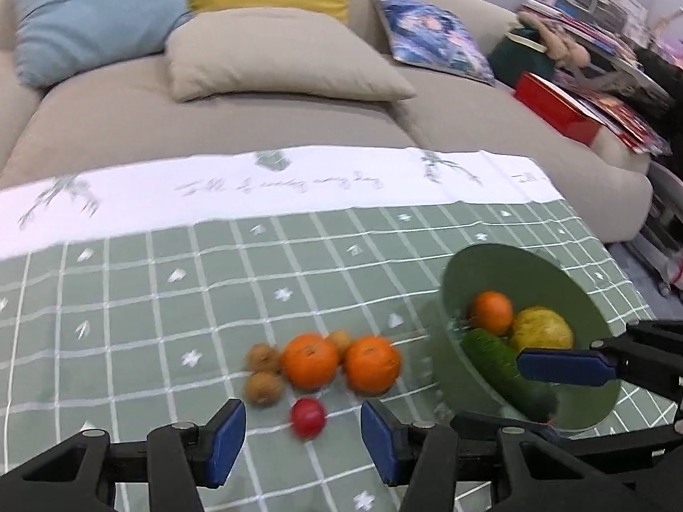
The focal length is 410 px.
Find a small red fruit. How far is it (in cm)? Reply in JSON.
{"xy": [307, 417], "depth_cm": 28.6}
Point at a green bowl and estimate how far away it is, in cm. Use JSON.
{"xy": [493, 273], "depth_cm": 36.7}
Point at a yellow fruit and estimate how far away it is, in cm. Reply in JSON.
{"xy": [541, 329], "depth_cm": 32.6}
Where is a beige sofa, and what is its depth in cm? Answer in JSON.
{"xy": [218, 125], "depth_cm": 57.5}
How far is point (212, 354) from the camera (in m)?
0.328
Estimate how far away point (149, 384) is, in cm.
30.3
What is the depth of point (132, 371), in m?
0.306
